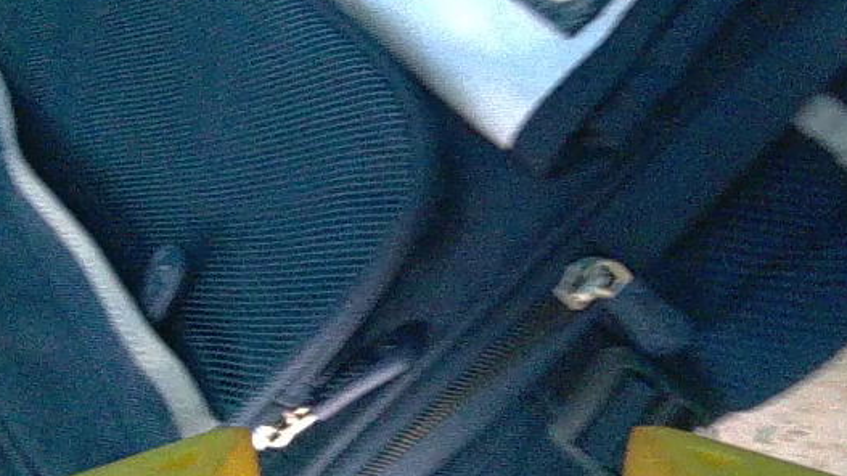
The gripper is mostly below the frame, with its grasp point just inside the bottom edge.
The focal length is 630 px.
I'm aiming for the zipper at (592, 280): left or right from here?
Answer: right
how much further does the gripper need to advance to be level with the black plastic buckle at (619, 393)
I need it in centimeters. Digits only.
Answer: 5.2
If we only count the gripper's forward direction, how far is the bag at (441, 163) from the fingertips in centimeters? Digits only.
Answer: 7.2
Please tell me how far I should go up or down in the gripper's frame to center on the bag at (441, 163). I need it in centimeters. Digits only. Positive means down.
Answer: -2.0
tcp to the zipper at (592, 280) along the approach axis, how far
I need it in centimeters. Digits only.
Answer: 5.6
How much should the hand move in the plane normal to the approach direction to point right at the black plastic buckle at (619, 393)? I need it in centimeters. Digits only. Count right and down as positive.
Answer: (+4.4, +3.2)
